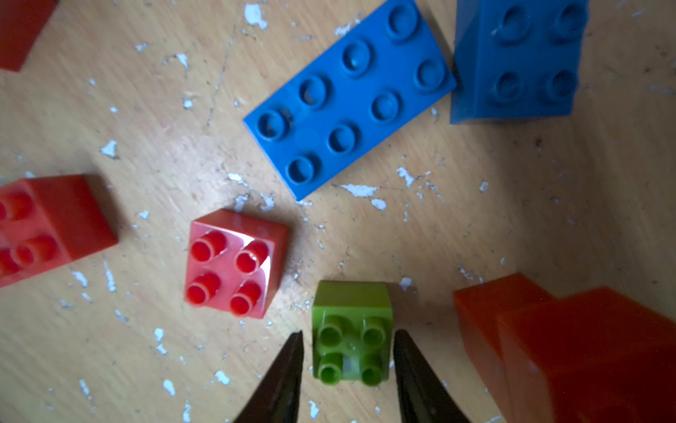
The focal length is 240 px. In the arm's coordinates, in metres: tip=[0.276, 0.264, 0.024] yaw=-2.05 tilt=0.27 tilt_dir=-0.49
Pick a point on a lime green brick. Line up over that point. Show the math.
Lime green brick: pixel (351, 348)
Going straight down, the gripper lands at: (343, 345)
Offset right in the picture: about 0.004 m
Offset up in the picture: about 0.002 m
Picture right, in the arm's axes = (cos(yaw), sin(yaw)) = (cos(-2.05), sin(-2.05)) = (-0.461, -0.887)
Picture up, in the arm's axes = (-sin(yaw), cos(yaw)) = (0.887, -0.461)
Move = offset right * picture right + offset up * picture up = 0.004 * (-0.461, -0.887) + 0.002 * (0.887, -0.461) = (0.000, -0.004) m
Target = tip + move = (0.276, 0.264) + (0.000, -0.004) = (0.276, 0.260) m
Length of the move = sqrt(0.000^2 + (-0.004)^2) = 0.004 m
Lined up to begin with (within 0.02 m)? 0.004 < 0.02, so yes
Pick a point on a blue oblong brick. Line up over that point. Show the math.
Blue oblong brick: pixel (348, 98)
Going straight down, the gripper lands at: (343, 345)
Offset right in the picture: about 0.002 m
Offset up in the picture: about 0.085 m
Picture right, in the arm's axes = (cos(yaw), sin(yaw)) = (cos(-2.05), sin(-2.05)) = (-0.461, -0.887)
Picture up, in the arm's axes = (-sin(yaw), cos(yaw)) = (0.887, -0.461)
Move = offset right * picture right + offset up * picture up = 0.002 * (-0.461, -0.887) + 0.085 * (0.887, -0.461) = (0.074, -0.041) m
Target = tip + move = (0.276, 0.264) + (0.074, -0.041) = (0.350, 0.223) m
Length of the move = sqrt(0.074^2 + (-0.041)^2) = 0.085 m
Lined up to begin with (within 0.02 m)? 0.085 >= 0.02, so no
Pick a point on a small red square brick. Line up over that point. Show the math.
Small red square brick: pixel (234, 264)
Going straight down, the gripper lands at: (343, 345)
Offset right in the picture: about -0.038 m
Offset up in the picture: about 0.034 m
Picture right, in the arm's axes = (cos(yaw), sin(yaw)) = (cos(-2.05), sin(-2.05)) = (-0.461, -0.887)
Picture up, in the arm's axes = (-sin(yaw), cos(yaw)) = (0.887, -0.461)
Move = offset right * picture right + offset up * picture up = -0.038 * (-0.461, -0.887) + 0.034 * (0.887, -0.461) = (0.048, 0.018) m
Target = tip + move = (0.276, 0.264) + (0.048, 0.018) = (0.324, 0.282) m
Length of the move = sqrt(0.048^2 + 0.018^2) = 0.051 m
Lined up to begin with (within 0.02 m)? 0.051 >= 0.02, so no
